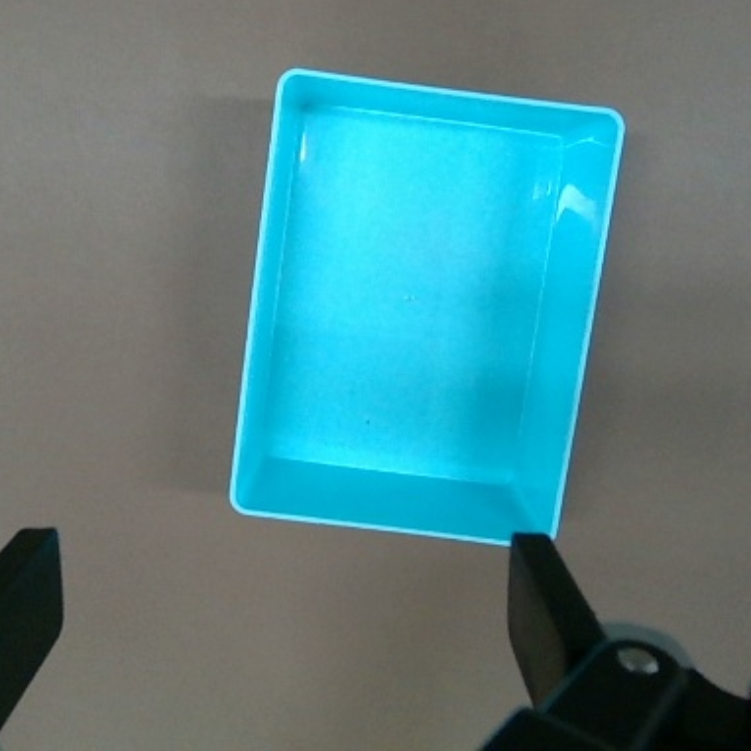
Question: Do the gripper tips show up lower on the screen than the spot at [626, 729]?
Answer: no

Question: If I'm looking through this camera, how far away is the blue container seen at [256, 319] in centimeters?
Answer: 54.8

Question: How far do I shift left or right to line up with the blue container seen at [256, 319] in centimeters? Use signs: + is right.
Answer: -4.5

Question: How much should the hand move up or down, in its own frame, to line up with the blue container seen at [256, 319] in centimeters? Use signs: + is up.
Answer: +0.6

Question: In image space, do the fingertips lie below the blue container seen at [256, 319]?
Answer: yes

